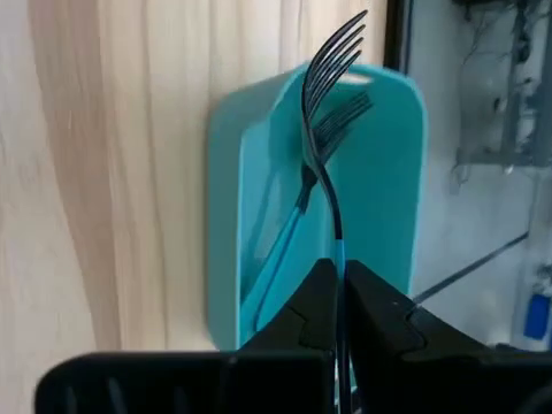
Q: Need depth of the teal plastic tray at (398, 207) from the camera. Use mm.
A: 275 millimetres.
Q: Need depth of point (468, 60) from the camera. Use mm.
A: 2192 millimetres.
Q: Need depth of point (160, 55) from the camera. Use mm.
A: 208 millimetres.
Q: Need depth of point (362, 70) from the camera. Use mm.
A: 204 millimetres.
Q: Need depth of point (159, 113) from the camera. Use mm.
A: 213 millimetres.
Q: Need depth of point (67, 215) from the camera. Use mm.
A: 191 millimetres.
